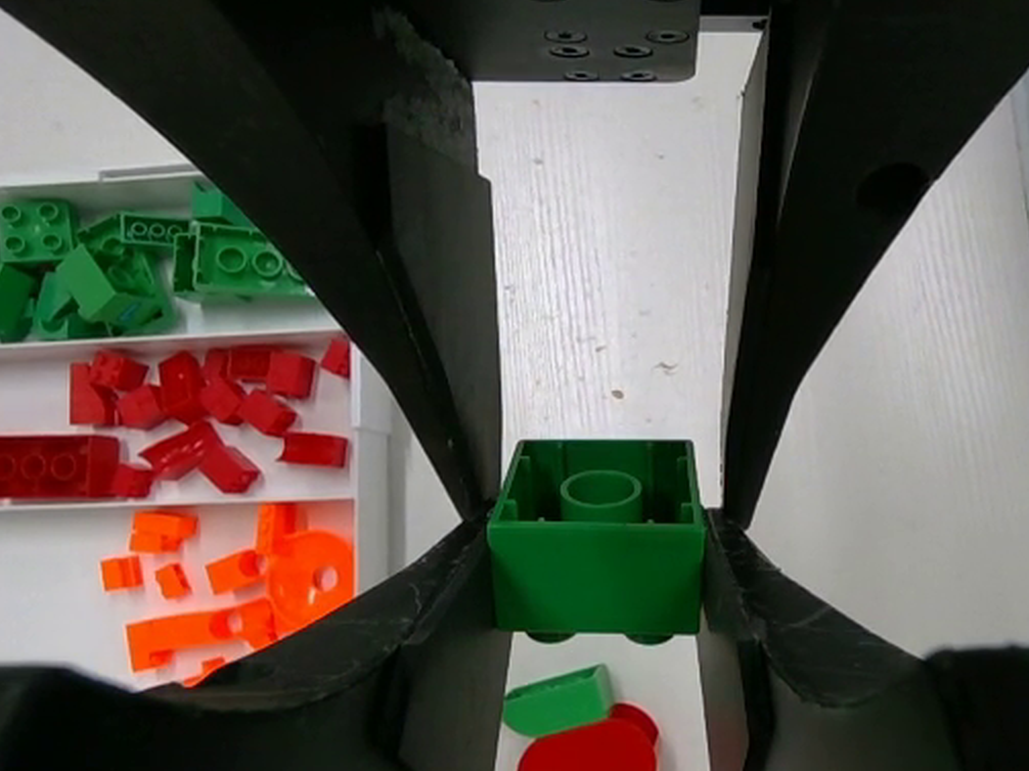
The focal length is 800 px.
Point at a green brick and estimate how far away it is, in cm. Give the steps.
Location: (547, 708)
Edges: (551, 680), (564, 729)
Size in pixels = sqrt((564 - 551)**2 + (729 - 680)**2) = 51 px
Physical size ~ 2.2 cm
Depth = focal length * physical size / size in pixels = 800 * 2.2 / 51 = 34.5 cm
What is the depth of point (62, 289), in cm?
40.5
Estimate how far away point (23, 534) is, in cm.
41.2
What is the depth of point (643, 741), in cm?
34.8
